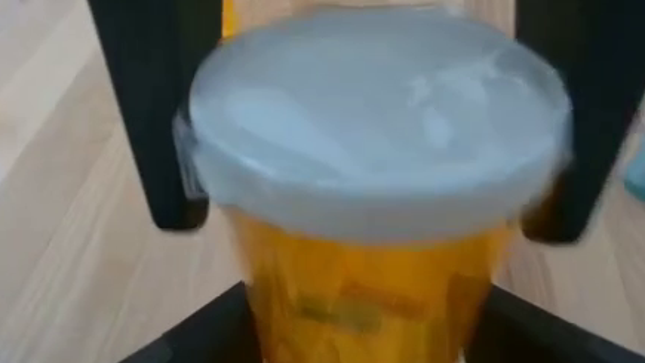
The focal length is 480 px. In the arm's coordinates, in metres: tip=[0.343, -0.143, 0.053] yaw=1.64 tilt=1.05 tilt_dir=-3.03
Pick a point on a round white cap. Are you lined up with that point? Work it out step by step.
Round white cap: at (380, 114)
Going straight down, the gripper lands at: (363, 299)
Gap right in the image ≈ 0.002 m
Gap up in the image ≈ -0.010 m (measured in the arm's xy plane; from this camera angle, the point appears above the landing spot)
Image right, in the arm's axes = (cos(yaw), sin(yaw)) = (cos(1.64), sin(1.64)) = (-0.069, 0.998)
Image up, in the arm's axes = (-sin(yaw), cos(yaw)) = (-0.998, -0.069)
Move = gap right * image right + gap up * image up = 0.002 * (-0.069, 0.998) + (-0.010) * (-0.998, -0.069) = (0.010, 0.003) m
New position = tip + move = (0.343, -0.143) + (0.010, 0.003) = (0.353, -0.140) m
Distance to move = sqrt(0.010^2 + 0.003^2) = 0.010 m
Lined up (within 0.02 m)? 0.010 < 0.02, so yes
